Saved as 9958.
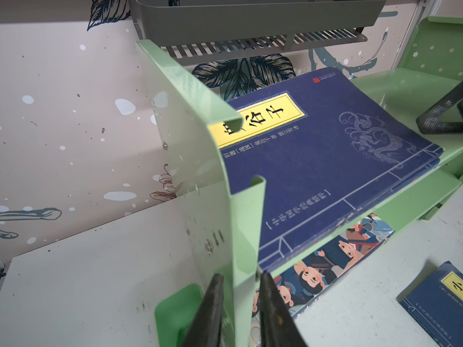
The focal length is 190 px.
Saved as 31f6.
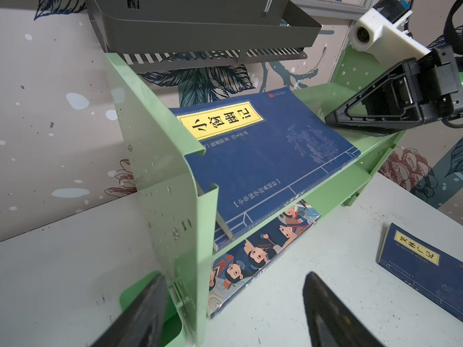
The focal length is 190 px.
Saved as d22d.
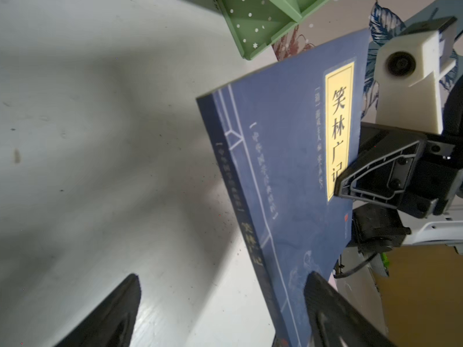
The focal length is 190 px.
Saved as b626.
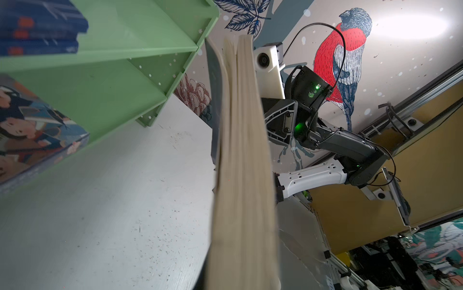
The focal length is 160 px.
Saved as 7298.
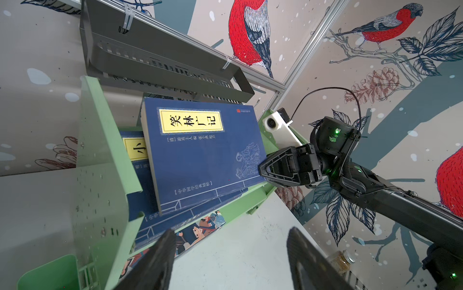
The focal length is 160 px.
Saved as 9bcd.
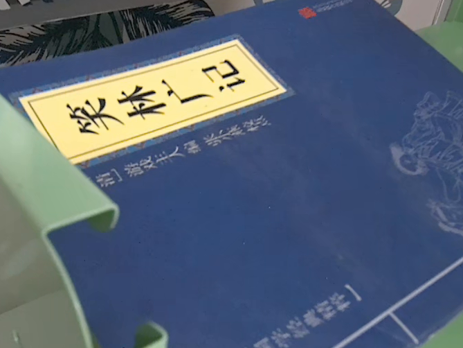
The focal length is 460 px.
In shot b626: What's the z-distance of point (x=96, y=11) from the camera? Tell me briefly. Point (x=96, y=11) appears at a camera distance of 18.1 cm.
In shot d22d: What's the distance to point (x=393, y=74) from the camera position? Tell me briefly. Point (x=393, y=74) sits 17.4 cm from the camera.
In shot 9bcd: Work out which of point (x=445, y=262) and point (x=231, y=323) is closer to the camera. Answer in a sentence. When point (x=445, y=262) and point (x=231, y=323) are compared by distance to the camera, the closer is point (x=231, y=323).
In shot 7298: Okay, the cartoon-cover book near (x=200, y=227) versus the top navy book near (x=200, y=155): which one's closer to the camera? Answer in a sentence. Comparing the cartoon-cover book near (x=200, y=227) with the top navy book near (x=200, y=155), the nearer to the camera is the top navy book.
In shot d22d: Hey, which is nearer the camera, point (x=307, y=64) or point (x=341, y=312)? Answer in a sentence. Looking at point (x=307, y=64) and point (x=341, y=312), what sits nearer the lens is point (x=341, y=312).
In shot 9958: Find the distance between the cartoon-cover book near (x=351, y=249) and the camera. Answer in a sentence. The cartoon-cover book near (x=351, y=249) is at a depth of 24.3 cm.
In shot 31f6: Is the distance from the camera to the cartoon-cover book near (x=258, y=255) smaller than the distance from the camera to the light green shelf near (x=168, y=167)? Nope
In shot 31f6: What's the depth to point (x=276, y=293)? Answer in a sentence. Seen from the camera, point (x=276, y=293) lies at a depth of 39.3 cm.
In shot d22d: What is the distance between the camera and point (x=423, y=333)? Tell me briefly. The camera is separated from point (x=423, y=333) by 85.3 cm.
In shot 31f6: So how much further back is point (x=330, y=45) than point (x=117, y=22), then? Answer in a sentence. Along the optical axis, point (x=330, y=45) is offset behind point (x=117, y=22) by 46.8 cm.
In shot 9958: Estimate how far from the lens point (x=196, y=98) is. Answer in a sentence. From the look of it, point (x=196, y=98) is 7.2 cm from the camera.
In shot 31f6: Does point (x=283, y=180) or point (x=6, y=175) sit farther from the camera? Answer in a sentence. Of point (x=283, y=180) and point (x=6, y=175), the more distant from the viewpoint is point (x=6, y=175).
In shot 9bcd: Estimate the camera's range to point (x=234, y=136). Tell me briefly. The distance between the lens and point (x=234, y=136) is 16.2 cm.
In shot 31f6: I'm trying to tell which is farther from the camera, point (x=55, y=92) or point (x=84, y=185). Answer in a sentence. From the camera's viewpoint, the farther of point (x=55, y=92) and point (x=84, y=185) is point (x=84, y=185).
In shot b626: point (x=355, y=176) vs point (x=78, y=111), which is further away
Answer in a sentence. Measured from the camera, the farther of point (x=355, y=176) and point (x=78, y=111) is point (x=355, y=176).
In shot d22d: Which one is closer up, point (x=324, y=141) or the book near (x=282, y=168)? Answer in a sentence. For point (x=324, y=141) versus the book near (x=282, y=168), closer to the camera is the book near (x=282, y=168).
